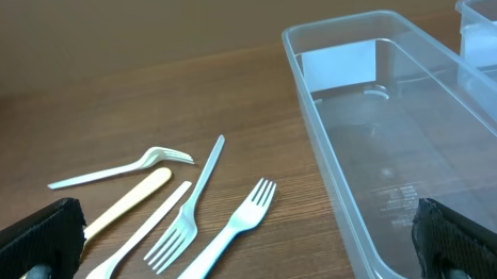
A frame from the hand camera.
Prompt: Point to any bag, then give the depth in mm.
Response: This photo doesn't show any bag.

